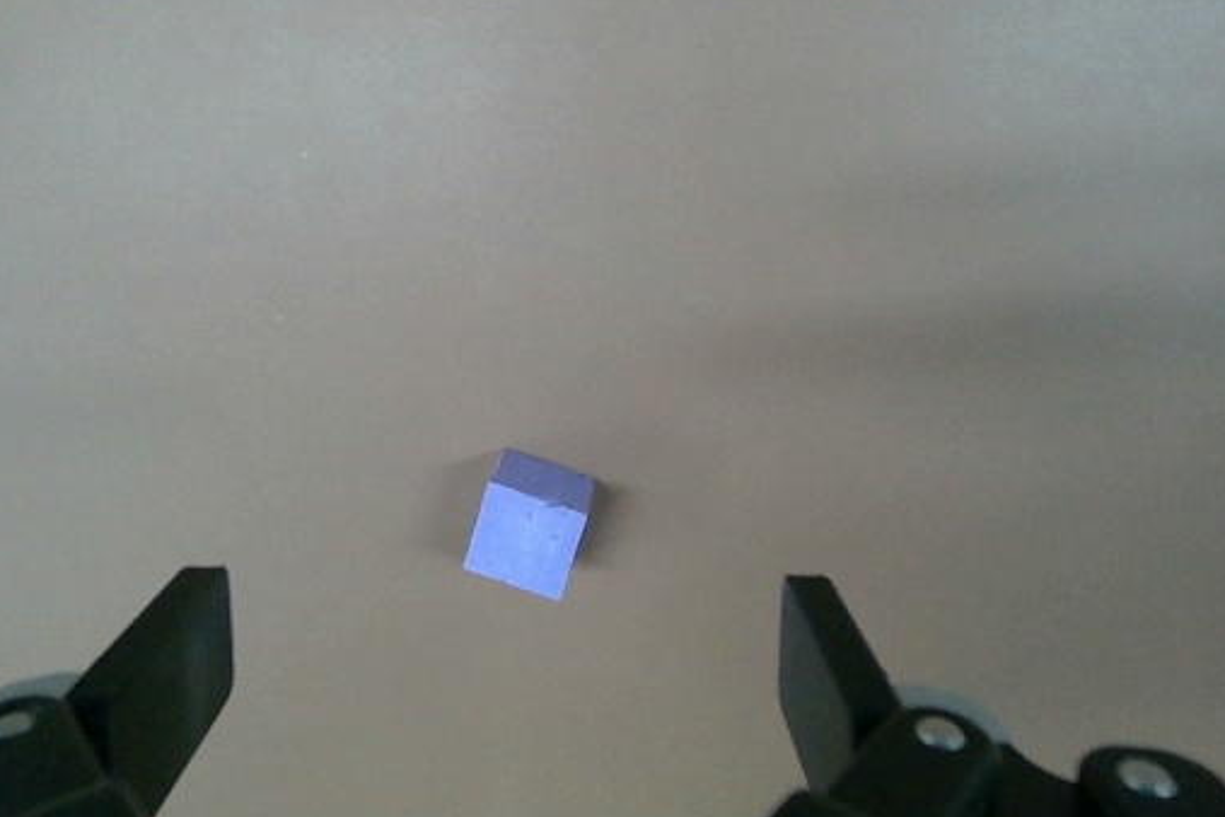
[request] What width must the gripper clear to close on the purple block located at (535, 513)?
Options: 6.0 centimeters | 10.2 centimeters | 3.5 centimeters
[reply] 6.0 centimeters
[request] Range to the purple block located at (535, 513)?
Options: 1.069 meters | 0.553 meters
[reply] 0.553 meters
